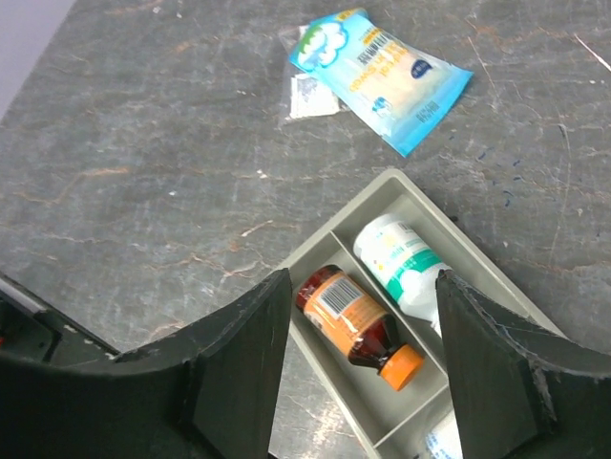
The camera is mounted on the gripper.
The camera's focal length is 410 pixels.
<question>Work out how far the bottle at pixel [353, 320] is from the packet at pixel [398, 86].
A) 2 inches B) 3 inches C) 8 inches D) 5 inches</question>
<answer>C</answer>
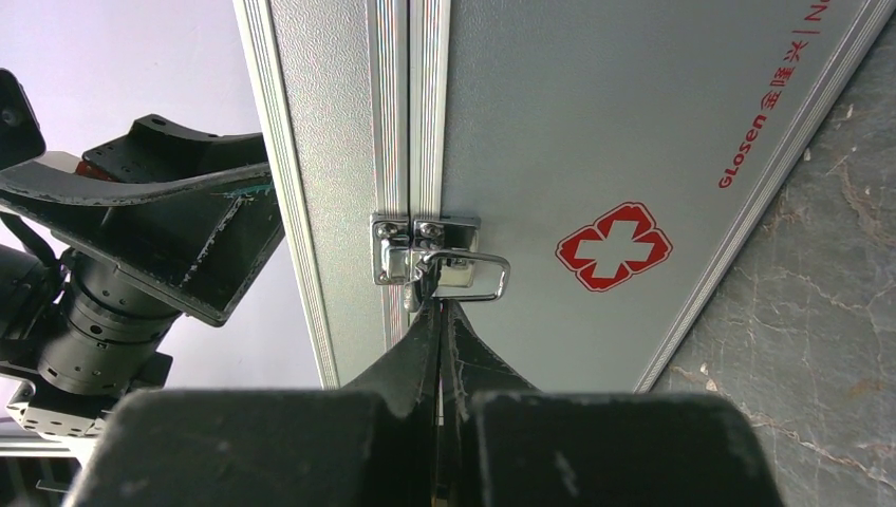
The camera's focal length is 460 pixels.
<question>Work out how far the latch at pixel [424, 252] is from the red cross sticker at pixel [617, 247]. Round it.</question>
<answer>3 inches</answer>
